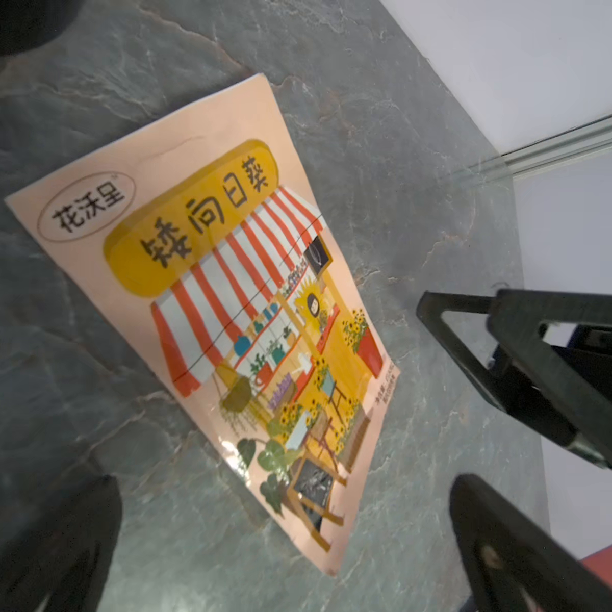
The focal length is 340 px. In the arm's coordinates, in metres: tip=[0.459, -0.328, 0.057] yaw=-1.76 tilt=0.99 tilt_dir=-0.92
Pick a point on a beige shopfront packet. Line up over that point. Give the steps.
Beige shopfront packet: pixel (179, 222)
Where the gripper would land: (206, 472)
Gap right in the image ≈ -0.018 m
Gap up in the image ≈ 0.081 m
Image right, in the arm's axes = (cos(yaw), sin(yaw)) = (cos(-1.76), sin(-1.76)) = (-0.188, -0.982)
Image up, in the arm's axes = (-sin(yaw), cos(yaw)) = (0.982, -0.188)
Move = gap right × image right + gap up × image up = -0.018 × (-0.188, -0.982) + 0.081 × (0.982, -0.188) = (0.083, 0.002) m
New position = tip + move = (0.459, -0.328) + (0.083, 0.002) = (0.542, -0.326) m
Distance to move = √(0.083² + 0.002²) = 0.083 m
Already lined up (within 0.02 m)? 0.083 ≥ 0.02, so no
